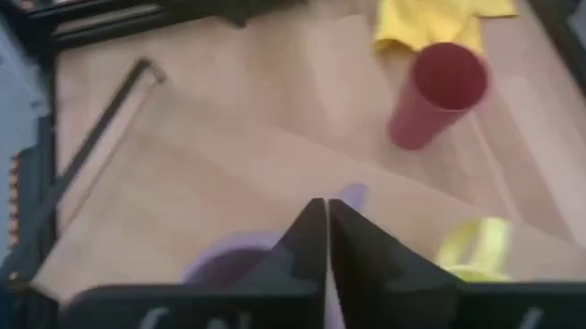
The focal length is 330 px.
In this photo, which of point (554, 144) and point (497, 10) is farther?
point (497, 10)

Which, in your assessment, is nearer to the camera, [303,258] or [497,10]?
[303,258]

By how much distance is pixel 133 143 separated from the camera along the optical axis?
0.286m

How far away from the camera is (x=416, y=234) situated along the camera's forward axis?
0.831 ft

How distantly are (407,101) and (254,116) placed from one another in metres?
0.209

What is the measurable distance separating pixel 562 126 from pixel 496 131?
0.283 feet

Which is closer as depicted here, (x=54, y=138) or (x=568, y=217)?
(x=568, y=217)

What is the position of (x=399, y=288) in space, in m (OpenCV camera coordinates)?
(0.017, 0.020, 0.053)

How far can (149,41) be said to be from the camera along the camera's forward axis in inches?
19.76

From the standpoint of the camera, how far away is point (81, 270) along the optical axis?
0.255 metres

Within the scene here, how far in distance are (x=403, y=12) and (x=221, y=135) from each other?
35.2cm

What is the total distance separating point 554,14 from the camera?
1.521ft

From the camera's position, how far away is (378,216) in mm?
259

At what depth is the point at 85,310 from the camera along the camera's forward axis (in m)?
0.035

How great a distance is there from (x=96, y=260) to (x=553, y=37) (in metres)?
0.626

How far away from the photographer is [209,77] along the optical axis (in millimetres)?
477

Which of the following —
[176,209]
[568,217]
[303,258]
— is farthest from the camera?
[568,217]

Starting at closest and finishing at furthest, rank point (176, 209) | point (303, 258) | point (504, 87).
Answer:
1. point (303, 258)
2. point (176, 209)
3. point (504, 87)

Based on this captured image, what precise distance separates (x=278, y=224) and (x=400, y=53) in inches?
13.55

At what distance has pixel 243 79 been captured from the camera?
18.64 inches

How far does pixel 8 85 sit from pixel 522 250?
0.670 metres

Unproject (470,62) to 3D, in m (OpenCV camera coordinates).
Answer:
(0.179, -0.102, 0.325)

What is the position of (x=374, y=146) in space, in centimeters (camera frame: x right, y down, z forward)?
(10.7, -2.4, 43.3)
